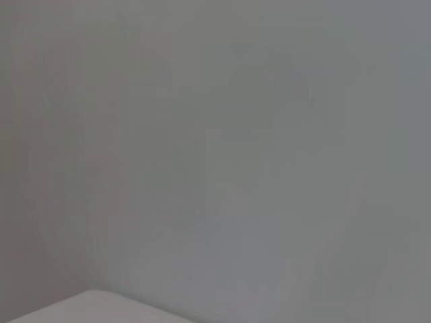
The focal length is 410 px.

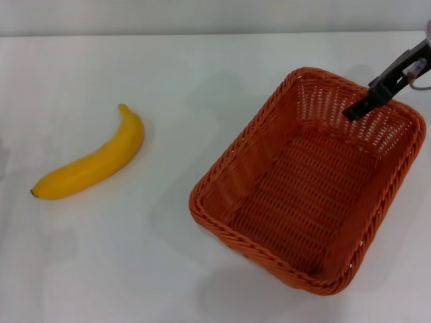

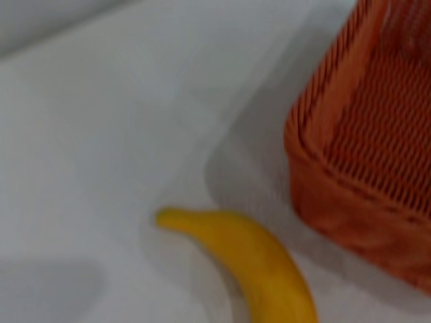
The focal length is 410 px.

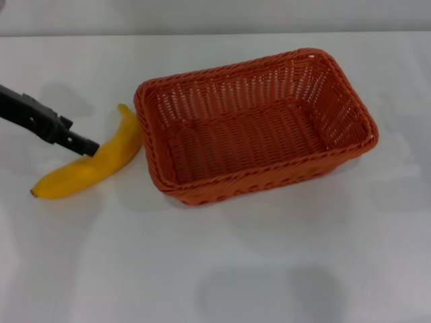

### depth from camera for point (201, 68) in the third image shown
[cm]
Approx. 36.7 cm.

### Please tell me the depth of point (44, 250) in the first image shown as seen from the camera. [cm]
Approx. 52.5 cm.

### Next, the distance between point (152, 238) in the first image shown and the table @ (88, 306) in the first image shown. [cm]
Approx. 10.0 cm.

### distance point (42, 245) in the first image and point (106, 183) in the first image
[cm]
Approx. 12.5 cm.

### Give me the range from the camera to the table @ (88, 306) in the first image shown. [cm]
Approx. 43.7 cm.

